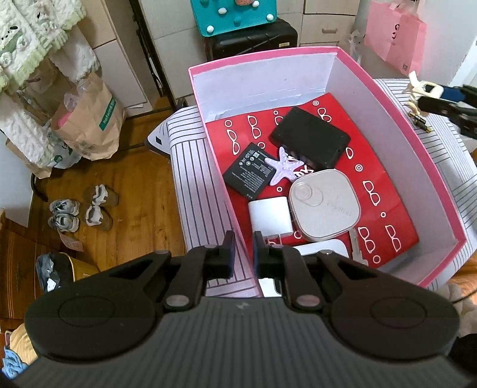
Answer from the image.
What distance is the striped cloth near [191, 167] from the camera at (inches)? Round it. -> It's 11 in away.
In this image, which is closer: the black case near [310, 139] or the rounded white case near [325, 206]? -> The rounded white case, I think.
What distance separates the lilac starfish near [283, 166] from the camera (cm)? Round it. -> The lilac starfish near [283, 166] sits about 27 cm away.
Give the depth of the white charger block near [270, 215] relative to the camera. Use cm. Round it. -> Close to 23 cm.
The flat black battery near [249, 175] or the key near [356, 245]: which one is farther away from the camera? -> The more distant is the flat black battery.
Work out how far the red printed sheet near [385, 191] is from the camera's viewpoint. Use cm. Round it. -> 23 cm, roughly.
